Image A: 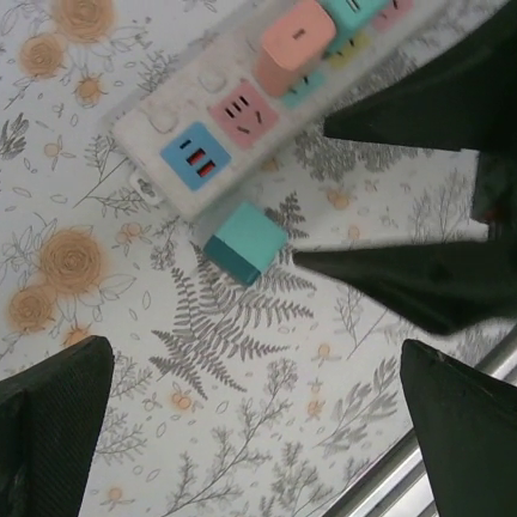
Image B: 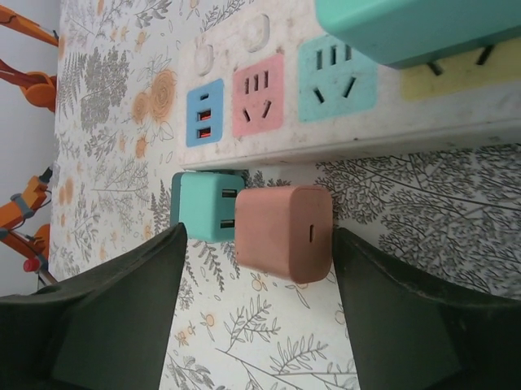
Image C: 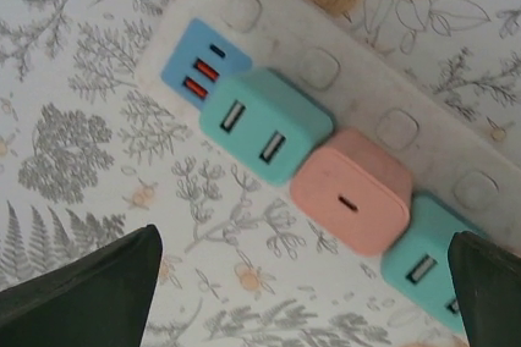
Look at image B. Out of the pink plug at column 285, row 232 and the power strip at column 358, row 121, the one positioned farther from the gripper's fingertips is the power strip.
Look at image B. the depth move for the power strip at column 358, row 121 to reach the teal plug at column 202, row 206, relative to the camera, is farther
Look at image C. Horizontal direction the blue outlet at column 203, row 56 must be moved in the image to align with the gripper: right.
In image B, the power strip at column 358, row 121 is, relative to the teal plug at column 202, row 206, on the right.
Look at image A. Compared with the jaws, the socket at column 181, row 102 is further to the left in the image.
